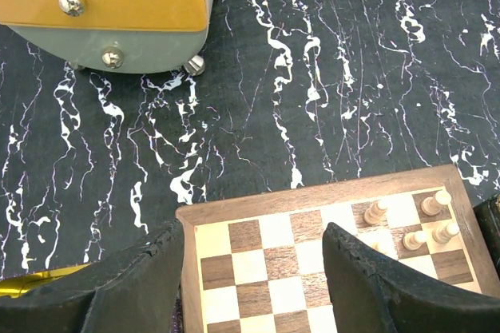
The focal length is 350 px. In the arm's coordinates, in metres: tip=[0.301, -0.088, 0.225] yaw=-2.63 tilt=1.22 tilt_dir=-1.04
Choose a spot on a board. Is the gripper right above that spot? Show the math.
Board: at (255, 296)
Where the gripper would land: (265, 273)
Offset right in the image ~ -0.010 m
Offset up in the image ~ -0.021 m
Image right, in the arm's axes = (cos(yaw), sin(yaw)) = (cos(-2.63), sin(-2.63)) = (-0.872, -0.490)
Image up, in the arm's axes = (-sin(yaw), cos(yaw)) = (0.490, -0.872)
Move = offset right * image right + offset up * image up = -0.010 * (-0.872, -0.490) + (-0.021) * (0.490, -0.872) = (-0.002, 0.023) m
Goal = tip + move = (0.301, -0.088) + (-0.002, 0.023) = (0.299, -0.065) m
Distance to move = sqrt((-0.002)**2 + 0.023**2) = 0.023 m
Lined up (within 0.02 m)? 0.023 >= 0.02, so no
